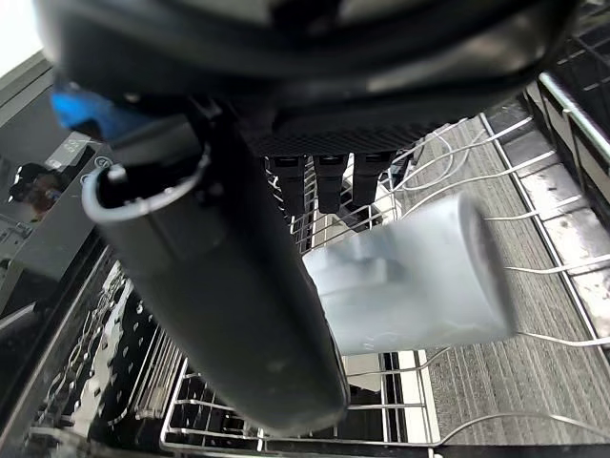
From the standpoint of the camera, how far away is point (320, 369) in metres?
0.080

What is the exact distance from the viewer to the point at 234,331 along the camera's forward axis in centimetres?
6.2

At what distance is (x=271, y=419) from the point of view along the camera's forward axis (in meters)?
0.080

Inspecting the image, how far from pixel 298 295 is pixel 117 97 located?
5.2 cm

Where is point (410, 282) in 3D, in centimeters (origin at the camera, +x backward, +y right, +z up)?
(-14.1, 4.9, -2.5)

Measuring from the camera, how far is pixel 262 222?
60 mm

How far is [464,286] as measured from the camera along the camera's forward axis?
12.1 cm

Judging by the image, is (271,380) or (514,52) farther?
(271,380)

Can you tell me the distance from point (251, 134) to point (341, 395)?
0.081 m

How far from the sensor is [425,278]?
5.38 inches

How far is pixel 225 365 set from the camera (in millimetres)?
67

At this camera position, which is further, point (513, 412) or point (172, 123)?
point (513, 412)

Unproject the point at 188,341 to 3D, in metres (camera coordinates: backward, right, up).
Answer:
(-0.063, -0.027, -0.024)

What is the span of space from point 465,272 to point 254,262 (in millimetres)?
98

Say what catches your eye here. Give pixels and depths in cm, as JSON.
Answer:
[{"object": "cup", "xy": [418, 278], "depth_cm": 13.9}]

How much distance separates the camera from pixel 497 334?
12.5cm

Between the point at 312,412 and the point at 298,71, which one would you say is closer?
the point at 298,71
